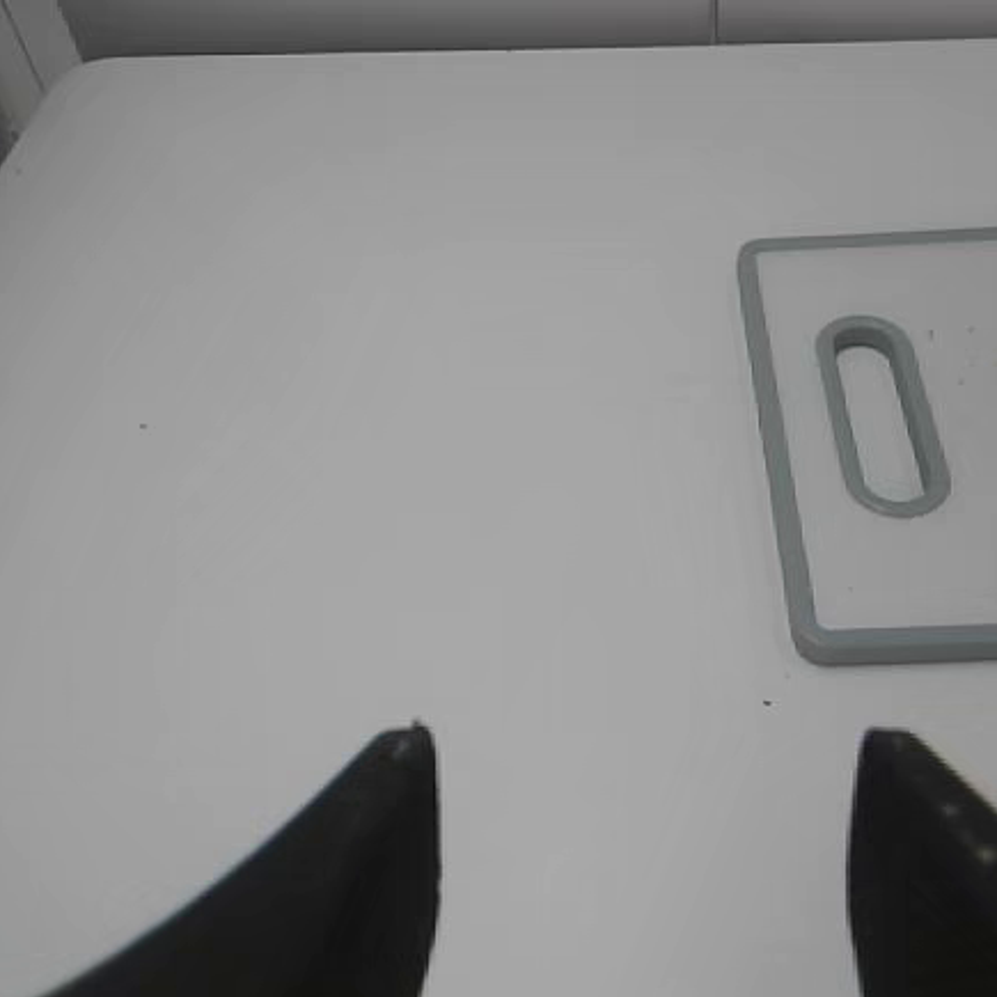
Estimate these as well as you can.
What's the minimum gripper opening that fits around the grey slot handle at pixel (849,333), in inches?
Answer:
around 1.6 inches
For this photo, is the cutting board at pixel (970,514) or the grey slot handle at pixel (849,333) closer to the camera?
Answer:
the cutting board
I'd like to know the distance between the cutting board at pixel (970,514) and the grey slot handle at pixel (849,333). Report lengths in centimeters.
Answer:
around 10.8 centimeters
